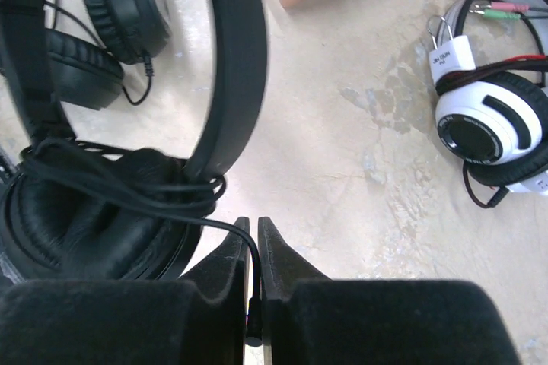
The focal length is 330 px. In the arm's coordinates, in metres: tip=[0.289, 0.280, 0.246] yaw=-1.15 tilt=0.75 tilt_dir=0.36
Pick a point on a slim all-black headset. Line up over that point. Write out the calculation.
Slim all-black headset: pixel (129, 20)
Where the gripper would land: (243, 169)
Offset right in the picture ≈ -0.095 m
Offset up in the picture ≈ 0.131 m
Picture right, in the arm's axes = (cos(yaw), sin(yaw)) = (cos(-1.15), sin(-1.15)) = (0.408, -0.913)
Picture up, in the arm's axes = (-sin(yaw), cos(yaw)) = (0.913, 0.408)
Move = offset right * picture right + offset up * picture up = -0.095 * (0.408, -0.913) + 0.131 * (0.913, 0.408) = (0.081, 0.140) m
Goal = tip + move = (0.289, 0.280) + (0.081, 0.140) = (0.370, 0.420) m
Length of the move = sqrt(0.081^2 + 0.140^2) = 0.162 m
Lined up to begin with (within 0.02 m)? 0.162 >= 0.02, so no
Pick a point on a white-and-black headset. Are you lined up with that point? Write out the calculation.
White-and-black headset: pixel (503, 115)
Where the gripper would land: (243, 169)
Offset right in the picture ≈ 0.232 m
Offset up in the picture ≈ 0.058 m
Picture right, in the arm's axes = (cos(yaw), sin(yaw)) = (cos(-1.15), sin(-1.15)) = (0.408, -0.913)
Picture up, in the arm's axes = (-sin(yaw), cos(yaw)) = (0.913, 0.408)
Move = offset right * picture right + offset up * picture up = 0.232 * (0.408, -0.913) + 0.058 * (0.913, 0.408) = (0.148, -0.188) m
Goal = tip + move = (0.289, 0.280) + (0.148, -0.188) = (0.437, 0.092) m
Length of the move = sqrt(0.148^2 + (-0.188)^2) = 0.239 m
Lined up (within 0.02 m)? 0.239 >= 0.02, so no
